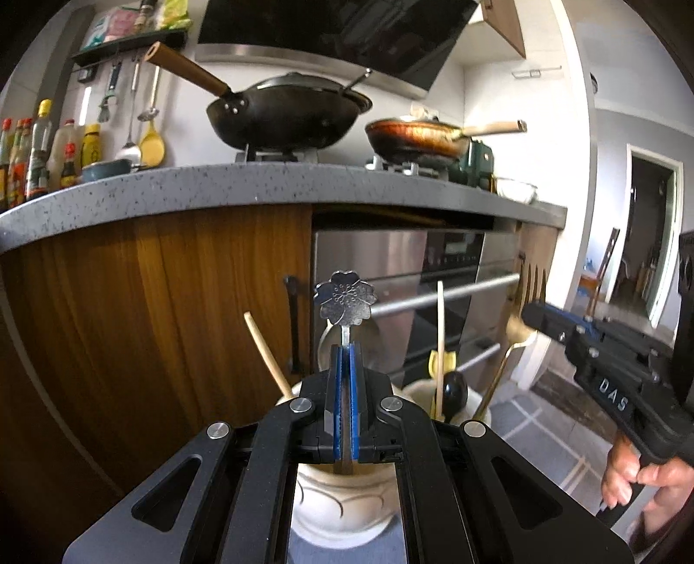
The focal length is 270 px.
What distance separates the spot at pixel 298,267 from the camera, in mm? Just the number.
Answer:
335
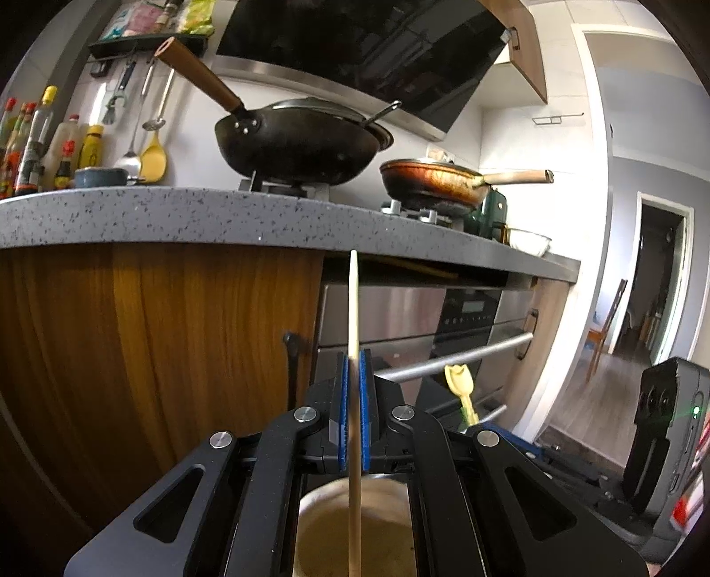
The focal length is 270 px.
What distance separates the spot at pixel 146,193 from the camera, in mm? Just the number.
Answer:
152
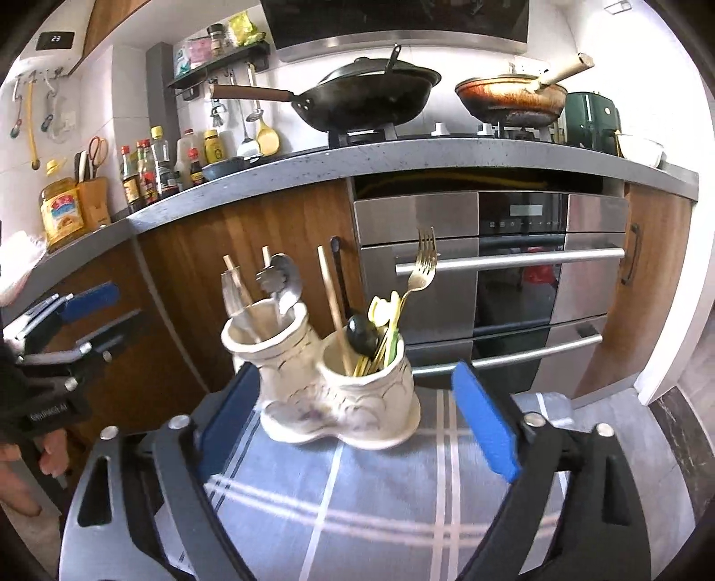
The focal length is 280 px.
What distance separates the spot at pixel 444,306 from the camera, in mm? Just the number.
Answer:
483
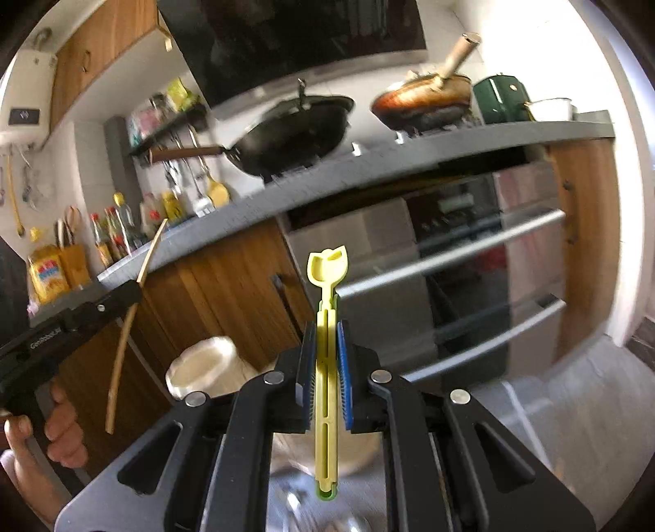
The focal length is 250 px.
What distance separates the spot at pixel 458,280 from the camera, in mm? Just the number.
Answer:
418
